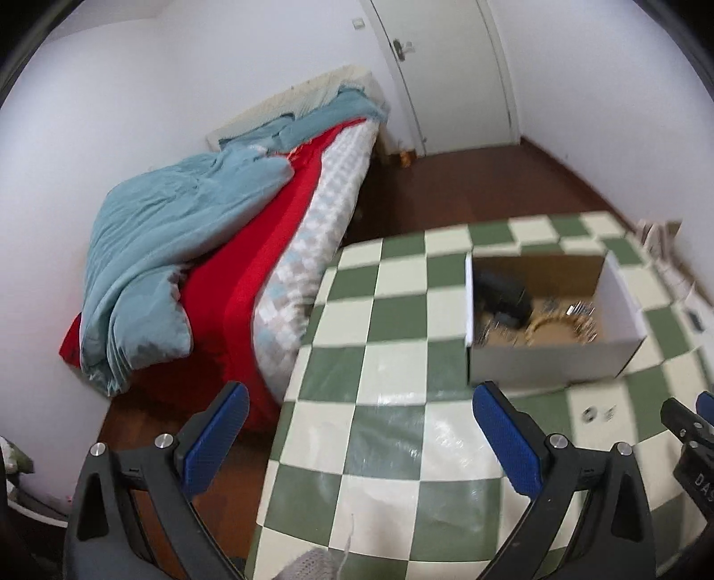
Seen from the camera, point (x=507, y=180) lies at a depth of 135.0 cm.
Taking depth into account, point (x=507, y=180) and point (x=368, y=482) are 169.7 cm apart.
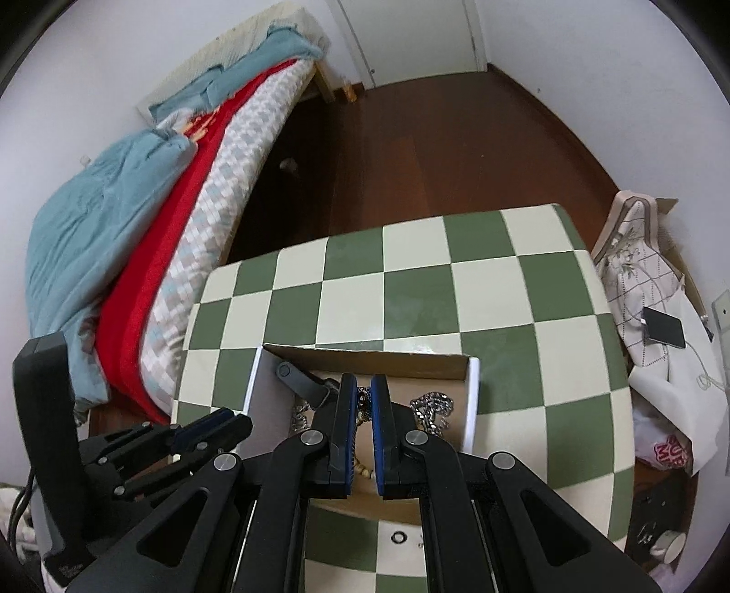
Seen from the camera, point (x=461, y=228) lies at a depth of 30.0 cm.
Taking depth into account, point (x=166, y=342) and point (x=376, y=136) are 129.1 cm apart.
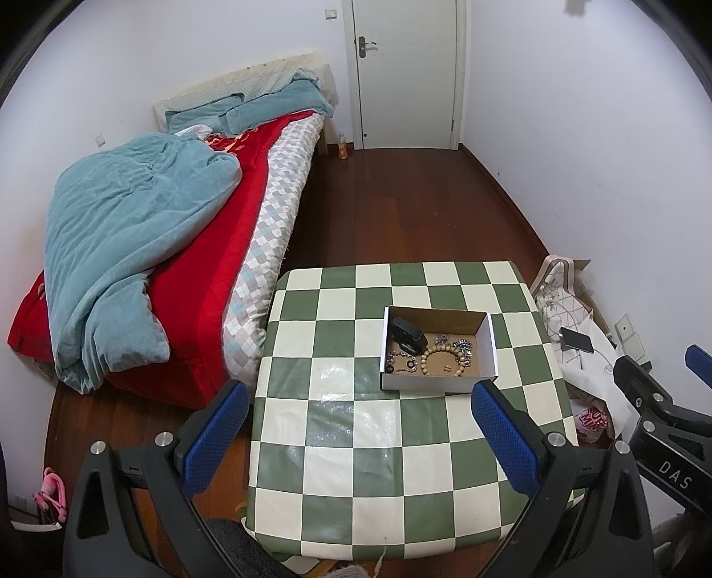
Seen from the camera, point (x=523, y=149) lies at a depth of 113.0 cm.
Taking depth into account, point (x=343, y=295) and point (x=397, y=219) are 99.8 cm apart.
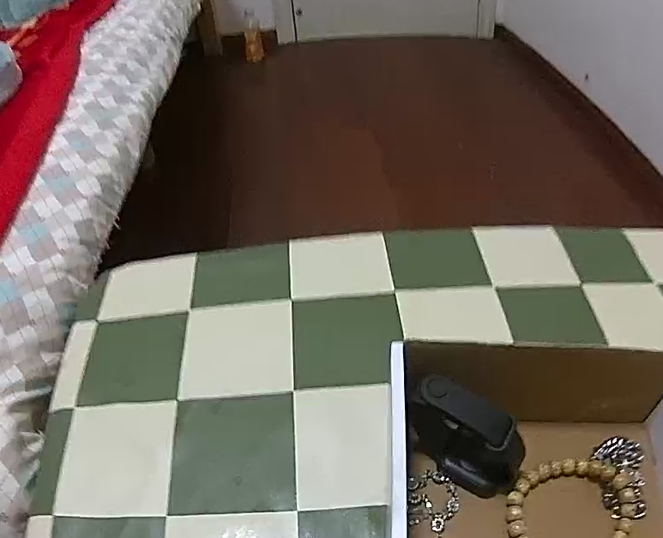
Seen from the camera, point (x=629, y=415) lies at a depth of 27.8 cm.
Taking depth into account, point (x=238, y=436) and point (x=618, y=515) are 22.8 cm apart.
